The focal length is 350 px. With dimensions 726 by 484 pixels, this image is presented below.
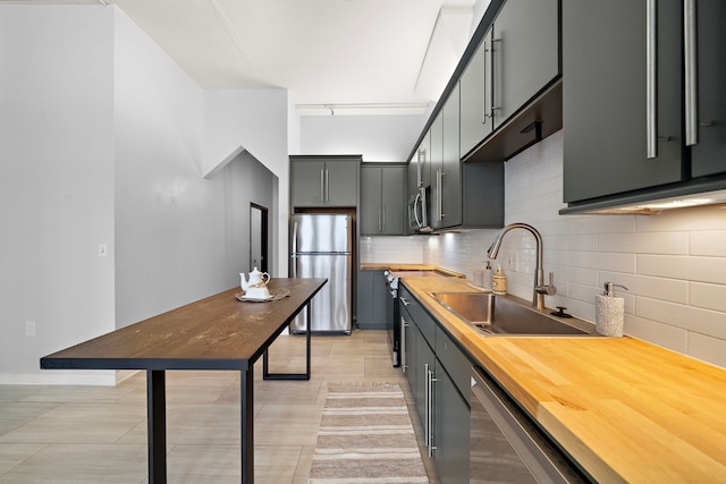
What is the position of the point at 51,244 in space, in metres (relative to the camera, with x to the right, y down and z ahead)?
(-2.77, 0.02, 3.12)

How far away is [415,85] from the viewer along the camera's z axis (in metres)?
4.42

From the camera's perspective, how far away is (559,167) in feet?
5.57

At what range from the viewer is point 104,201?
312cm

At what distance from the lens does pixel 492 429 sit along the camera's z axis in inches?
35.0

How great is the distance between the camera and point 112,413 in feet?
8.64

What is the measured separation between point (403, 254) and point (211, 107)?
345 centimetres

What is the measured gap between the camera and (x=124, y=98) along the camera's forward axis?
128 inches

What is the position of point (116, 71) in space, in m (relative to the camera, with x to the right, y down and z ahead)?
(-2.22, -1.53, 3.16)

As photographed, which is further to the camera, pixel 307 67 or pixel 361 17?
pixel 307 67

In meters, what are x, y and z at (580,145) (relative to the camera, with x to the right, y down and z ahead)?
(0.63, -0.28, 1.01)

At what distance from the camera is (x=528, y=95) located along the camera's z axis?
1.36 m

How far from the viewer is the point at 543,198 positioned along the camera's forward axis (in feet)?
6.17

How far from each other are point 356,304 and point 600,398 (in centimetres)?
437

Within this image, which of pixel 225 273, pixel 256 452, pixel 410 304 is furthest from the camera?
pixel 225 273

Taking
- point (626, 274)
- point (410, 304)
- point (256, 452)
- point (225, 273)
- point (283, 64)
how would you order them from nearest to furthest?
point (626, 274) < point (256, 452) < point (410, 304) < point (283, 64) < point (225, 273)

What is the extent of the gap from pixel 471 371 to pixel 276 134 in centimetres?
437

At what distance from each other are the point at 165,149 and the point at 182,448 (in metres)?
3.05

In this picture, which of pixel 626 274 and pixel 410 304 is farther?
pixel 410 304

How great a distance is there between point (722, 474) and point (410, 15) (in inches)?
139

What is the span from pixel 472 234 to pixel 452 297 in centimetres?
112

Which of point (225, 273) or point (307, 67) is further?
point (225, 273)

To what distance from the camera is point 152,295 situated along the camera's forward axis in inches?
144
